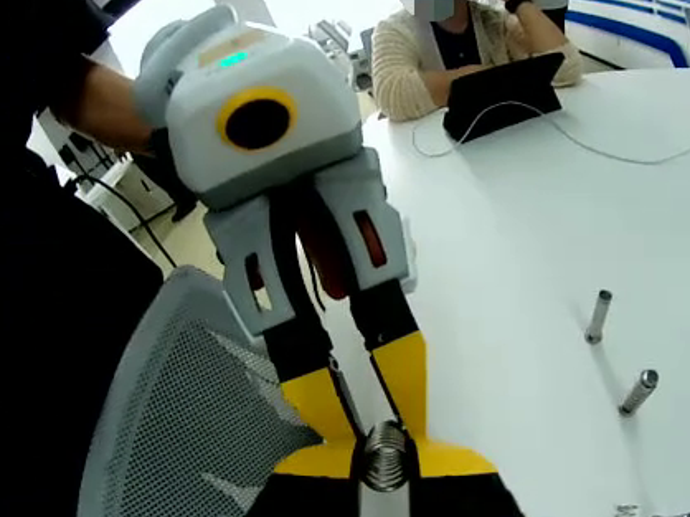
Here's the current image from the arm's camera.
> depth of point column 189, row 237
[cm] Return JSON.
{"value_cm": 262.9}
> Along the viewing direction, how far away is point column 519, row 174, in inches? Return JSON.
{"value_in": 16.4}
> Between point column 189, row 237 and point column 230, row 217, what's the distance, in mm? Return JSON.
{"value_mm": 2771}
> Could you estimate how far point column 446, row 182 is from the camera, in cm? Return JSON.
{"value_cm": 46.1}
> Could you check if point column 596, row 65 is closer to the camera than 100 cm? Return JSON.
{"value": false}
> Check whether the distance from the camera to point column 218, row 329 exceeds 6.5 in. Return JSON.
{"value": true}
